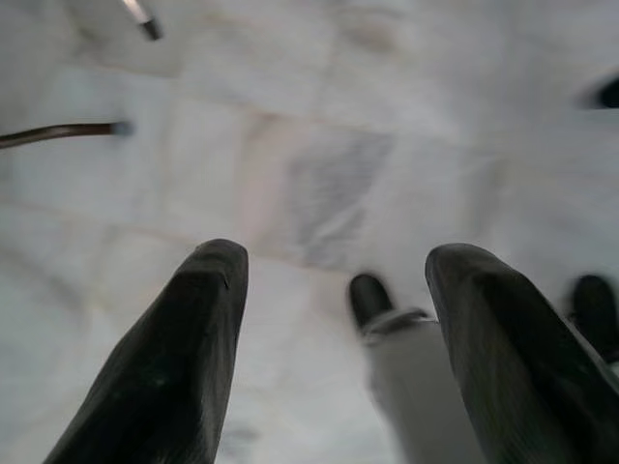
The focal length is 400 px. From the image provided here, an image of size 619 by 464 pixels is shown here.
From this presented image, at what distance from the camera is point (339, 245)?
660 mm

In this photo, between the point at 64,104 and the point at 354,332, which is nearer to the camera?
the point at 354,332

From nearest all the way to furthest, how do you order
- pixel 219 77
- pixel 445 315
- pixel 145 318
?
1. pixel 145 318
2. pixel 445 315
3. pixel 219 77

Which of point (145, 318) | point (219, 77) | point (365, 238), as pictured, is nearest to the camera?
point (145, 318)

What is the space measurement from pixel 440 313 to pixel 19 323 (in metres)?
1.009

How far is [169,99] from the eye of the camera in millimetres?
787

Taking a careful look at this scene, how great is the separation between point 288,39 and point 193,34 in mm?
205

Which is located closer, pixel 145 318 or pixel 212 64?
pixel 145 318

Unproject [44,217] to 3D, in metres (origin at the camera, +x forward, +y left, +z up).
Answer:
(0.833, 0.574, 0.028)

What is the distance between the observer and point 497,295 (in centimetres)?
6.9

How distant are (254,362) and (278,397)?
2.84 inches

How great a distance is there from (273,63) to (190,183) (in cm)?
27.3

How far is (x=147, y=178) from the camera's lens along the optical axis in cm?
78.8

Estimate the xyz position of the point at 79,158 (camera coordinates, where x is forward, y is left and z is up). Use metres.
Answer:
(0.821, 0.490, 0.153)

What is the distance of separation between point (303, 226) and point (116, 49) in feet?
1.828

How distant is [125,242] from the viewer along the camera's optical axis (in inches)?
31.30

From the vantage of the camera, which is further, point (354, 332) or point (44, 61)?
point (44, 61)

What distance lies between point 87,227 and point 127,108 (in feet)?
0.849

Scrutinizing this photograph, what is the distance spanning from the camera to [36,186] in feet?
2.749

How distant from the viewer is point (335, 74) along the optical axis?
682 millimetres

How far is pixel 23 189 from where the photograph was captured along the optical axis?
843 millimetres

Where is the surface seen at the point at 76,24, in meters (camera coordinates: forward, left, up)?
(0.832, 0.503, 0.438)

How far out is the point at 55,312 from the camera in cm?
82.4
